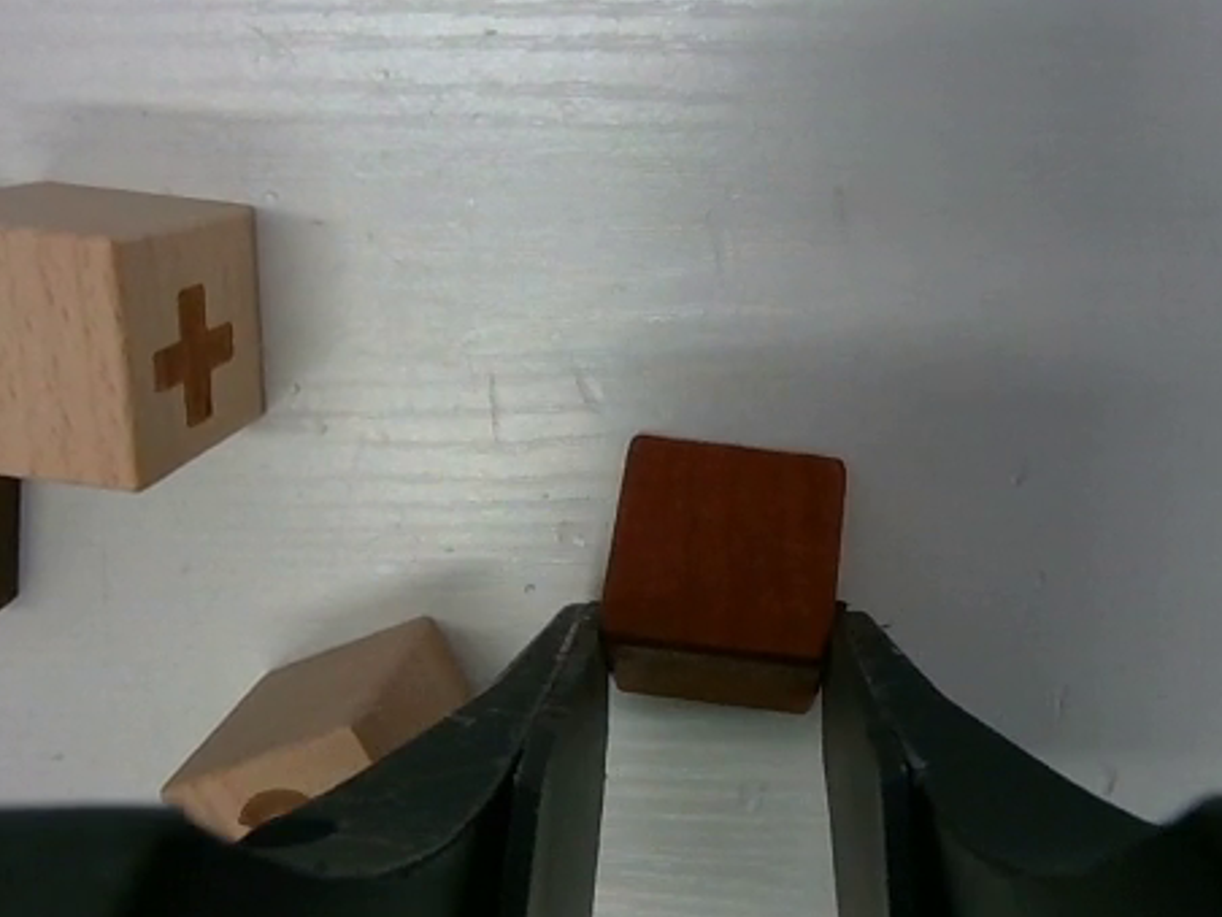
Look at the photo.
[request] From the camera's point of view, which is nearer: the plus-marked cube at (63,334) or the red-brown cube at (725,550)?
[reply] plus-marked cube
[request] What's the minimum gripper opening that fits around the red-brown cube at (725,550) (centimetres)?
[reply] 2.9
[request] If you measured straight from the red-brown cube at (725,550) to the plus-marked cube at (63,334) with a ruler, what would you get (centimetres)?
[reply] 8.0
